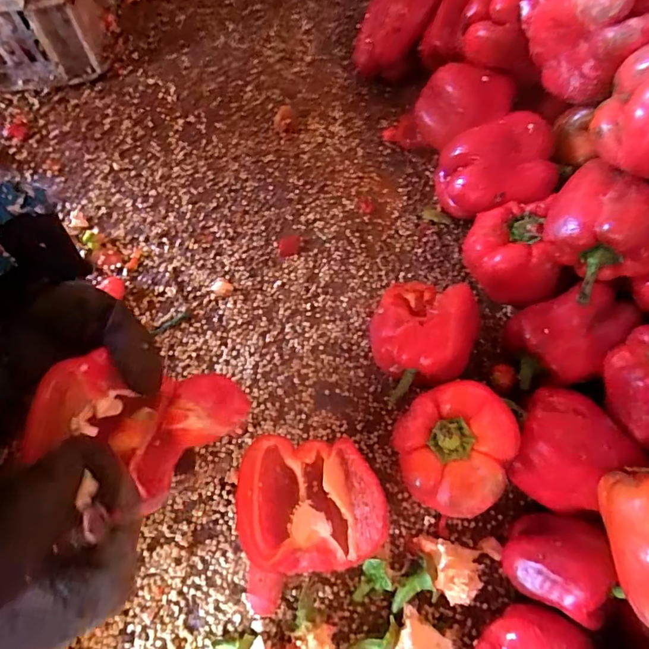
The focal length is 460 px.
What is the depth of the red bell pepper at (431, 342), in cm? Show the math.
Opposite edges: (394, 283), (394, 403)
Physical span ≈ 10.8 cm
Span in pixels = 403 - 283 = 120 px
Distance from the camera = focal length * physical span / span in pixels = 460 * 10.8 / 120 = 41.4 cm
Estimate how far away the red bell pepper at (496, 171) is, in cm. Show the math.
Opposite edges: (434, 179), (553, 147)
Physical span ≈ 13.0 cm
Span in pixels = sqrt((553 - 434)^2 + (179 - 147)^2) = 123 px
Distance from the camera = focal length * physical span / span in pixels = 460 * 13.0 / 123 = 48.6 cm
